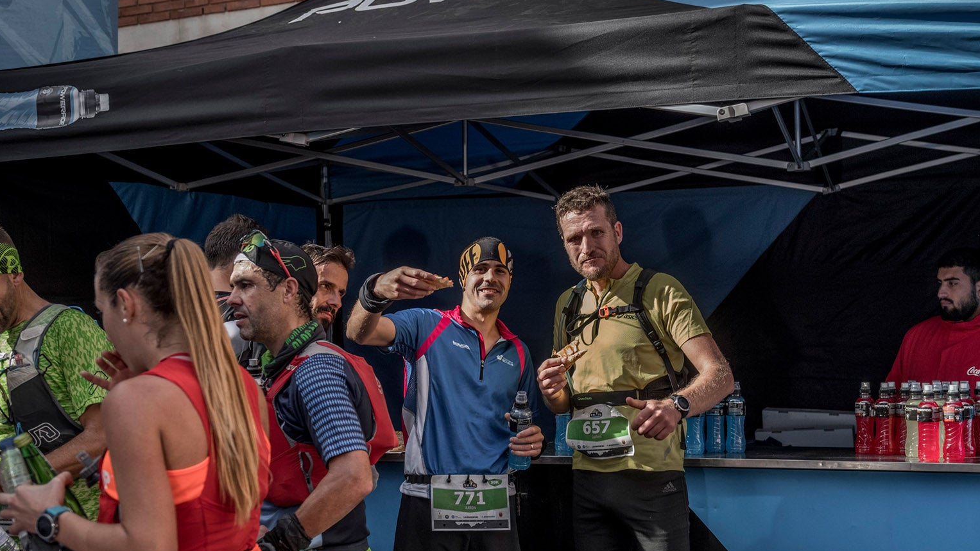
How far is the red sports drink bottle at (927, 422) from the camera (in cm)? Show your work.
Endpoints: (928, 382), (930, 462)
Real size ~ 31.4 cm
Apparent size = sqrt((930 - 928)**2 + (462 - 382)**2) = 80 px
Focal length ~ 980 px
Distance = focal length * real size / apparent size = 980 * 31.4 / 80 = 384.6 cm
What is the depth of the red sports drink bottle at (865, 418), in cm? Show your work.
Endpoints: (863, 381), (865, 455)
Real size ~ 33.5 cm
Apparent size = sqrt((865 - 863)**2 + (455 - 381)**2) = 74 px
Distance = focal length * real size / apparent size = 980 * 33.5 / 74 = 443.6 cm
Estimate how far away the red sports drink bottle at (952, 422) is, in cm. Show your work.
Endpoints: (953, 382), (954, 462)
Real size ~ 31.3 cm
Apparent size = sqrt((954 - 953)**2 + (462 - 382)**2) = 80 px
Distance = focal length * real size / apparent size = 980 * 31.3 / 80 = 383.4 cm
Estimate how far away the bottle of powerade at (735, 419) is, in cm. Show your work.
Endpoints: (735, 382), (735, 457)
Real size ~ 33.5 cm
Apparent size = 457 - 382 = 75 px
Distance = focal length * real size / apparent size = 980 * 33.5 / 75 = 437.7 cm
